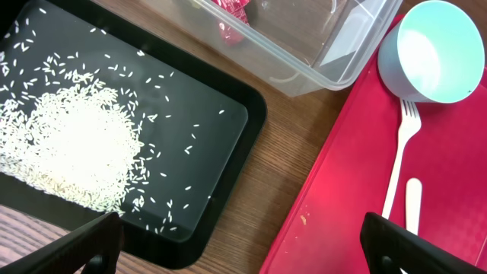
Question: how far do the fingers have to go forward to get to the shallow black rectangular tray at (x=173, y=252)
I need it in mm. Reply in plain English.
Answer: The forward distance from the fingertips along the gripper's axis to the shallow black rectangular tray at (x=173, y=252) is 99 millimetres.

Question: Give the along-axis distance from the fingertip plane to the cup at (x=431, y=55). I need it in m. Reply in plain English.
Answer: For the fingertips to be even with the cup at (x=431, y=55), the arm must advance 0.273 metres.

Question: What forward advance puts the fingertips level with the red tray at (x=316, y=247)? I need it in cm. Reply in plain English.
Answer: In the pointing direction, the distance still to close between the jaws and the red tray at (x=316, y=247) is 13.4 centimetres.

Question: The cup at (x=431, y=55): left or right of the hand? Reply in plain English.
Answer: To center on the cup at (x=431, y=55), the arm must translate right.

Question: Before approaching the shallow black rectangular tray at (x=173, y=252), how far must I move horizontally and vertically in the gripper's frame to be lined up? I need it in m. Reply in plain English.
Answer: Aligning the claw with the shallow black rectangular tray at (x=173, y=252) in the gripper frame takes 0.070 metres to the left and 0.139 metres down.

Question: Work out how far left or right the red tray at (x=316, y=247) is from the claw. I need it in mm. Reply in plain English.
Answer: The TCP must translate sideways to align with the red tray at (x=316, y=247), by 87 millimetres to the right.

